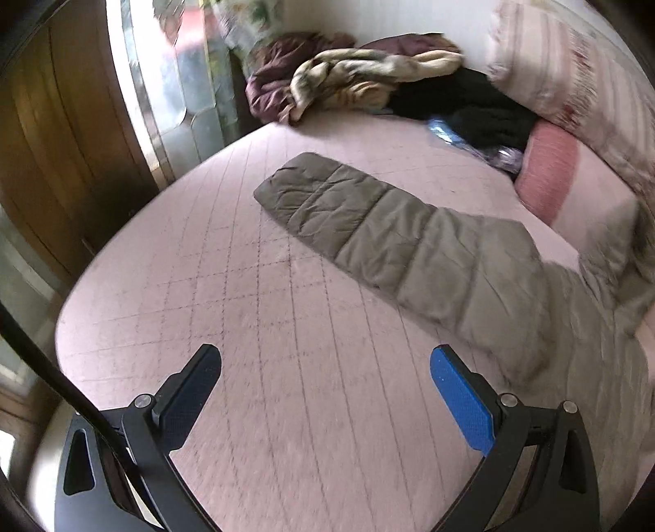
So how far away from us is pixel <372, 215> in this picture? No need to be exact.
28 cm

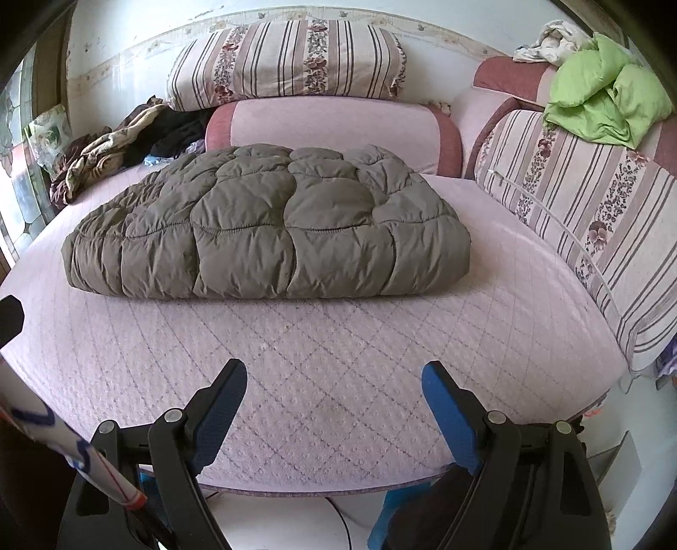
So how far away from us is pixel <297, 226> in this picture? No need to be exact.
24 cm

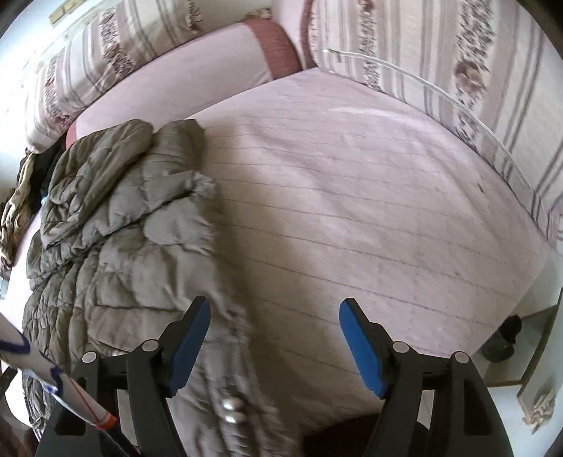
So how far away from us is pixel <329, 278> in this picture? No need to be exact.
19 cm

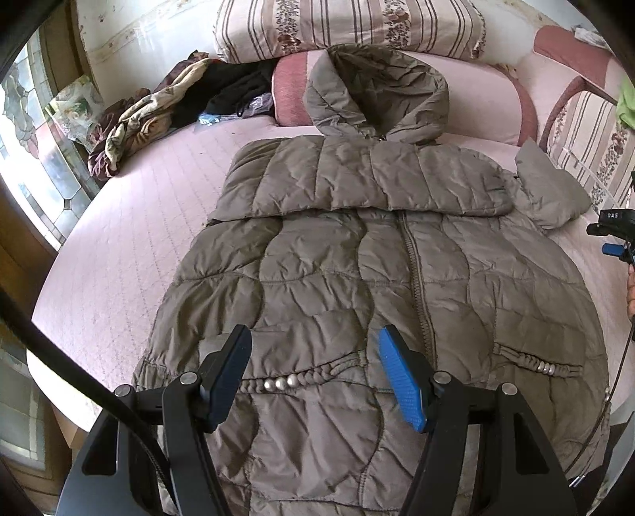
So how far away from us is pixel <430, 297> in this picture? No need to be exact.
21 cm

